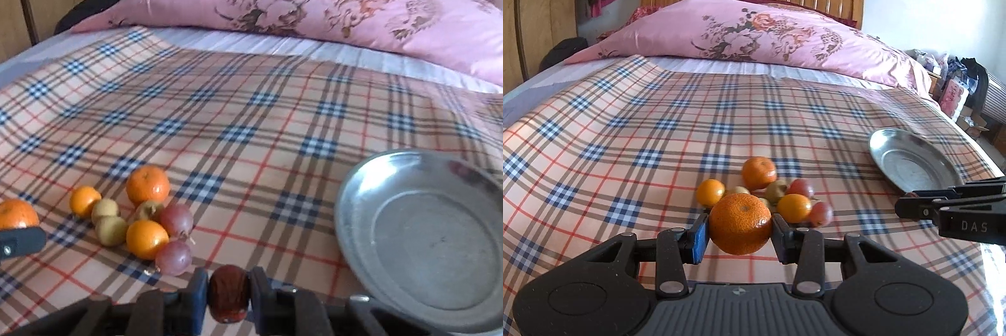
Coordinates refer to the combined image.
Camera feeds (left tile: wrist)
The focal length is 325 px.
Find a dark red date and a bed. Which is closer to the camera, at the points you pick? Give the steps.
Dark red date: pixel (228, 293), depth: about 12.5 cm
Bed: pixel (233, 122), depth: about 41.2 cm
Comparison: 12.5 < 41.2
Closer to the camera: dark red date
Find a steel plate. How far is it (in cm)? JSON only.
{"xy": [435, 243], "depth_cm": 24.8}
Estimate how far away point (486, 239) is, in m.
0.239
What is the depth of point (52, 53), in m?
0.851
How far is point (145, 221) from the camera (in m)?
0.258
